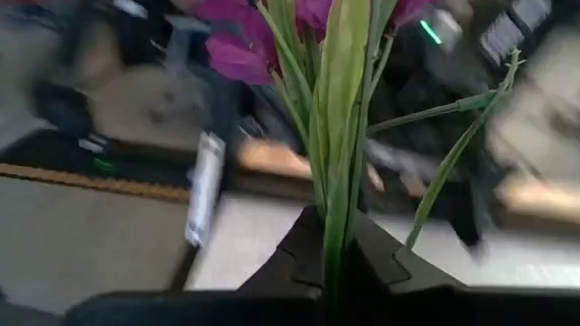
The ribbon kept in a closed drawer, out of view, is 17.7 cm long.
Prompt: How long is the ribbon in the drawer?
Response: The ribbon in the drawer is 17.7 cm long.

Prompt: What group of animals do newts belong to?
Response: Newts are amphibians.

Prompt: At what distance from the camera does the blossoms located at (257, 38) appear in meters? Just the number.
Response: 0.107

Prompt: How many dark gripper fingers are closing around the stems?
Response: There are two dark gripper fingers around the stems.

Prompt: i need the depth for the point at (501, 250)
Measure in meters. Just the number.
Response: 0.506

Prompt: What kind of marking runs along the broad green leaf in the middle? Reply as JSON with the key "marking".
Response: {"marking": "lengthwise streaks"}

Prompt: dist the point at (269, 37) to the blossoms located at (257, 38) in meters? Just the number.
Response: 0.005

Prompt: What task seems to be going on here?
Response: Someone or a robot seems to be picking up or moving some flowers with a gripper.

